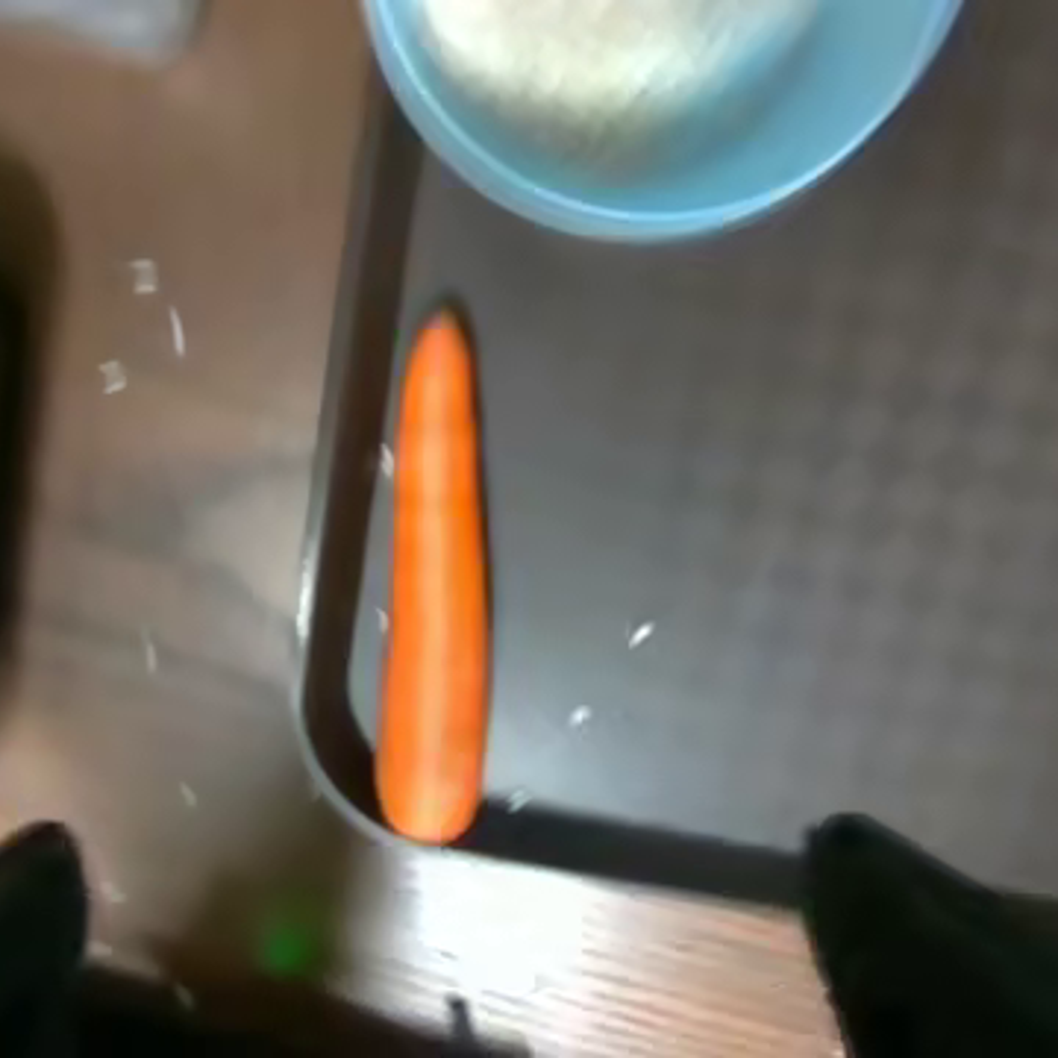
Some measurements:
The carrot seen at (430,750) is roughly 2.5 centimeters across.
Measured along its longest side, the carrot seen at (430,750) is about 14.3 centimeters.
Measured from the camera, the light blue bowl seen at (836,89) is 20.6 centimeters away.
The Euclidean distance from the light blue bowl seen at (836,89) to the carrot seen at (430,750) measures 18.7 centimeters.
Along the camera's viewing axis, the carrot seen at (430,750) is 26.0 centimeters out.
